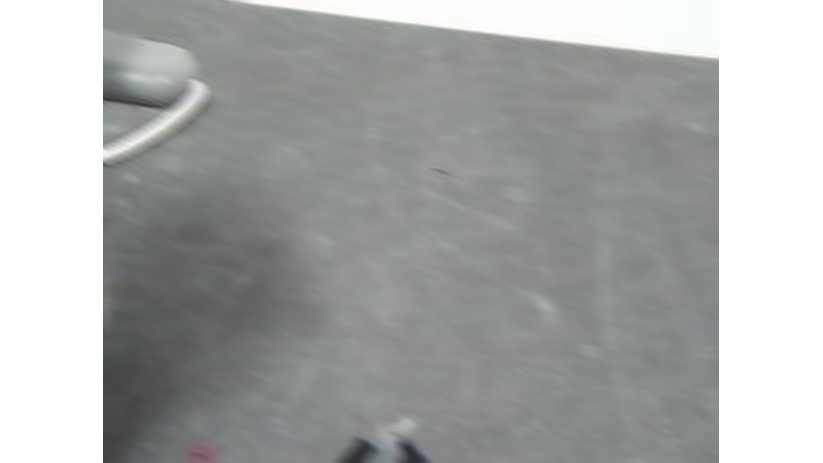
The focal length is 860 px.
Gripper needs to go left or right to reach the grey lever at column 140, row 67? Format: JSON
{"answer": "left"}

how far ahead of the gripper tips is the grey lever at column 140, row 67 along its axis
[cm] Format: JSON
{"answer_cm": 13.4}

